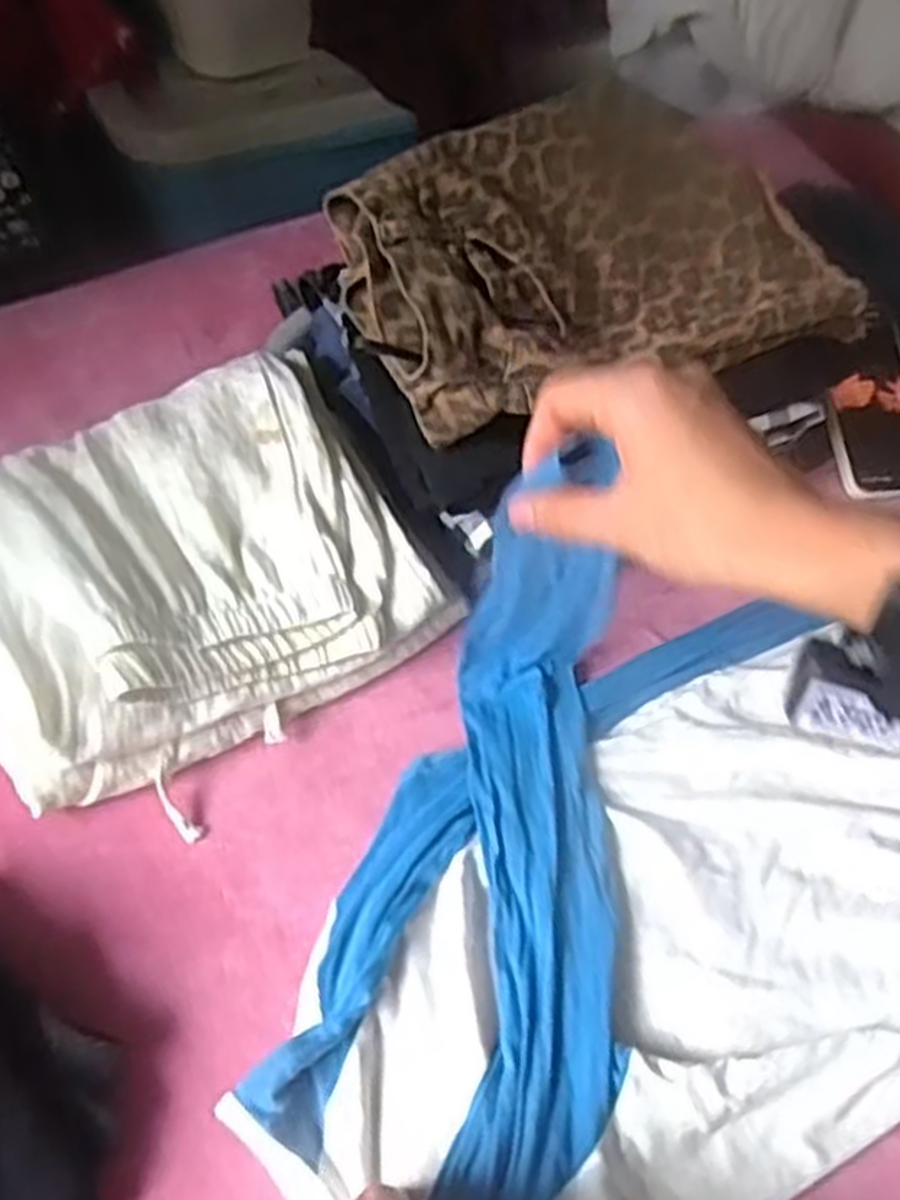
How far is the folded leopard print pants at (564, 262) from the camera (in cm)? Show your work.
Endpoints: (347, 315), (781, 203)
Physical size: about 29.0 cm
Size in the image = sqrt((781 - 347)^2 + (315 - 203)^2) = 448 px
Focal length: about 1070 px
Distance = focal length * physical size / size in the image = 1070 * 29.0 / 448 = 69.3 cm
